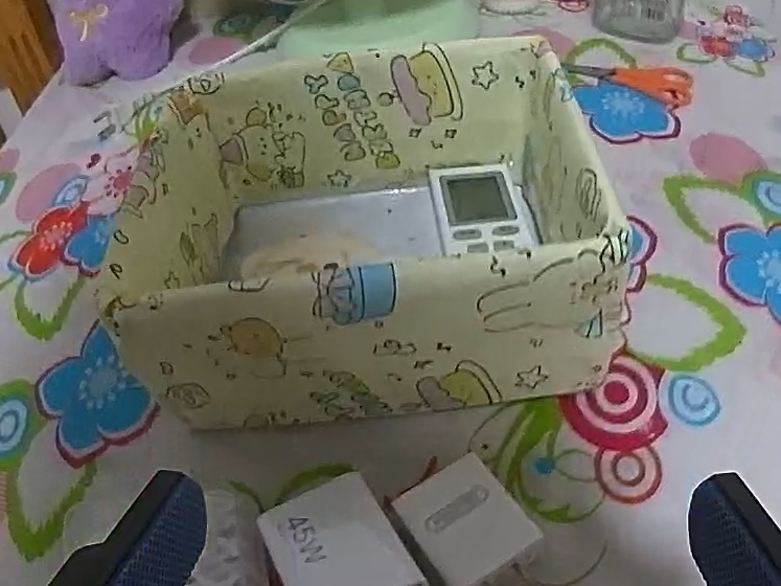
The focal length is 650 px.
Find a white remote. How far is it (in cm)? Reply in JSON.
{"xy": [480, 210], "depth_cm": 32.4}
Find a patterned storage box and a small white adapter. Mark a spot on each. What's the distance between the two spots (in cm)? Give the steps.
Patterned storage box: at (366, 351), depth ≈ 23.3 cm
Small white adapter: at (466, 539), depth ≈ 22.2 cm
Difference in the image plane ≈ 7.7 cm
Depth difference = 23.3 − 22.2 = 1.1 cm
Total distance = √(difference in the image plane² + depth difference²) = √(7.7² + 1.1²) = 7.8 cm
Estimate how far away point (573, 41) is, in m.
0.491
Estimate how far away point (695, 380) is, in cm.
28.3
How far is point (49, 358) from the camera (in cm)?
31.9
